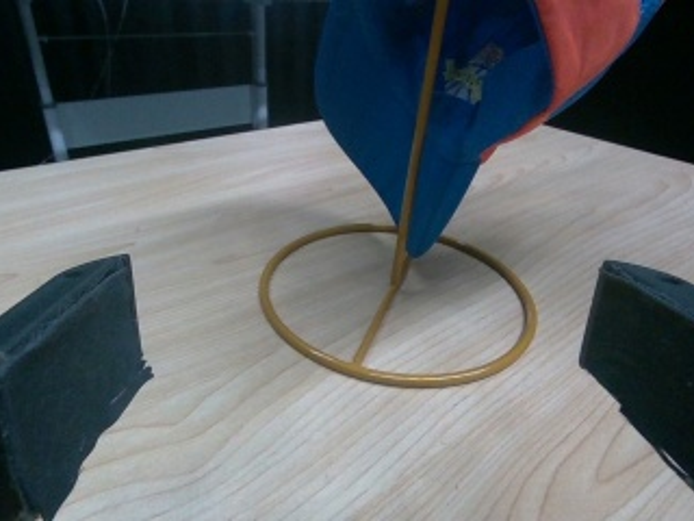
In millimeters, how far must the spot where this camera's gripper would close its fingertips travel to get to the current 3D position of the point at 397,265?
168

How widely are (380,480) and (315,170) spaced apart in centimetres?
33.1

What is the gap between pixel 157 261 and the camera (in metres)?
0.297

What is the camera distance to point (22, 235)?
31.4 cm

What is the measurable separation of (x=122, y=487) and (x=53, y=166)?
371mm

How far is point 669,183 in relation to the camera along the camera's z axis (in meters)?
0.488

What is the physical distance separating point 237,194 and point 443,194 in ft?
0.695

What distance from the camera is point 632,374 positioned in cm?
8.3

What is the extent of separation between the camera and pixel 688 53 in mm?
1092

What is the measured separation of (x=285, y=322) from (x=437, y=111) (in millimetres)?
133

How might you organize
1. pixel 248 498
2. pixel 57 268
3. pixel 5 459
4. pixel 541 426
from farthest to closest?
pixel 57 268 > pixel 541 426 > pixel 248 498 > pixel 5 459

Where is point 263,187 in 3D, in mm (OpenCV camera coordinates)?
(-74, -64, 414)

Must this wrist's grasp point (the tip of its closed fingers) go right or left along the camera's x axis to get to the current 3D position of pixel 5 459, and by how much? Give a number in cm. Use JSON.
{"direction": "left", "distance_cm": 4.4}

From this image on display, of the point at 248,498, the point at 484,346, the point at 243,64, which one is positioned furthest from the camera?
the point at 243,64

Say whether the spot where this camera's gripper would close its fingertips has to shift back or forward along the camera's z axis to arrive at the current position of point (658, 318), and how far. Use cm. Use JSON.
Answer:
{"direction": "back", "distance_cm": 3.7}

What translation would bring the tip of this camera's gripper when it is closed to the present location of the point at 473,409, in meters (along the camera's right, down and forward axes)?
(0.054, 0.058, 0.098)

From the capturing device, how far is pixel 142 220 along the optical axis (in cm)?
34.5

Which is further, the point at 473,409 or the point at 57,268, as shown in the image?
the point at 57,268

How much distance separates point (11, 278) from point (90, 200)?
11.5 centimetres

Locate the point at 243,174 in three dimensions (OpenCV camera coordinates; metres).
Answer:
(-0.097, -0.081, 0.438)

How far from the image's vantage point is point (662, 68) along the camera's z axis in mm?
1140

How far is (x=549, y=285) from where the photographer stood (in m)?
0.305

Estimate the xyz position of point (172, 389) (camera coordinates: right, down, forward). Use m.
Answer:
(-0.079, 0.058, 0.207)

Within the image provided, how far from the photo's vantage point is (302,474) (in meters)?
0.176

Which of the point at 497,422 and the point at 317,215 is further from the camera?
the point at 317,215

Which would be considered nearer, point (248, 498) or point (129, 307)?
point (129, 307)

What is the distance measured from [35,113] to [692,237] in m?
1.757
